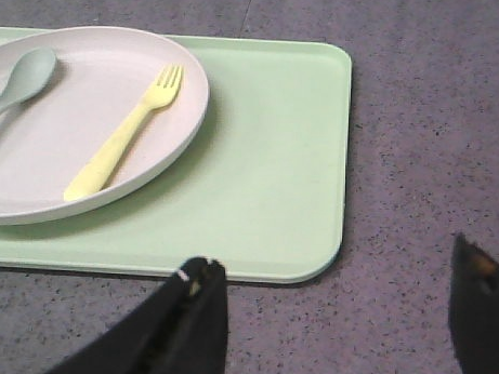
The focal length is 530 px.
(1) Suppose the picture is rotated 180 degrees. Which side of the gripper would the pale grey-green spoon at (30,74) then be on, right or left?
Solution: right
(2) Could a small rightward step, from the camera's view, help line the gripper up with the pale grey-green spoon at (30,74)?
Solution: no
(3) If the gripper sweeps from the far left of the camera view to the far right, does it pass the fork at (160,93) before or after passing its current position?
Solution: before
